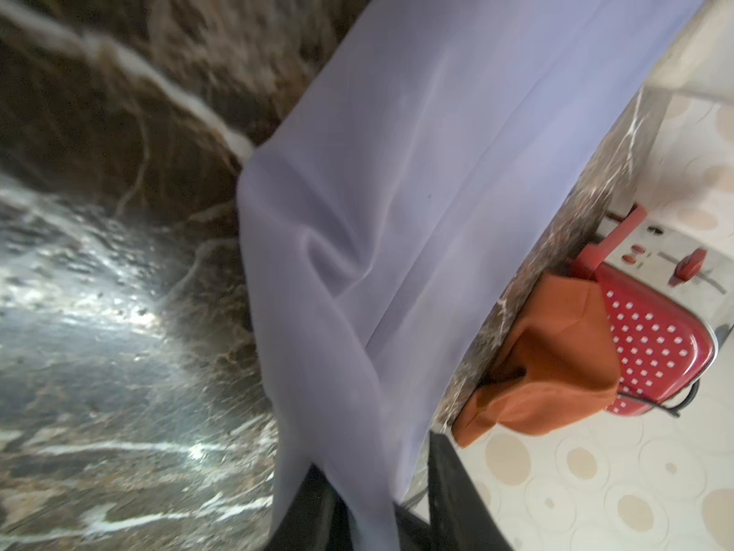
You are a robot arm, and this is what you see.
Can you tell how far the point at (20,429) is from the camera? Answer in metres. 0.09
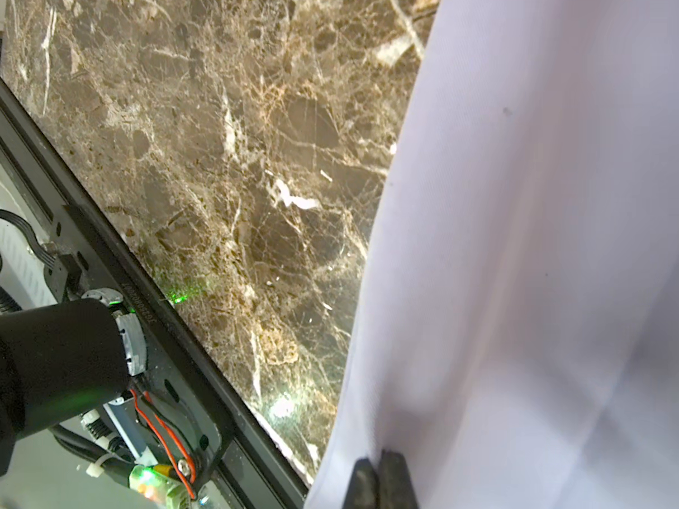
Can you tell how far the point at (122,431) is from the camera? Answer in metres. 0.25
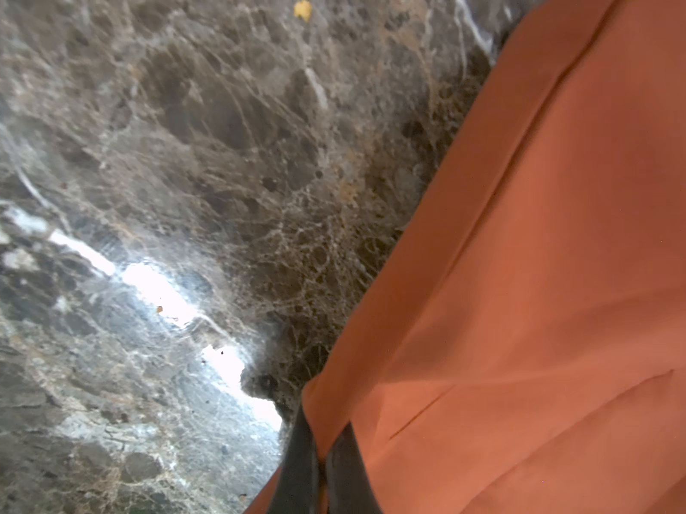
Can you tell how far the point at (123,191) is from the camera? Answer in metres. 0.10
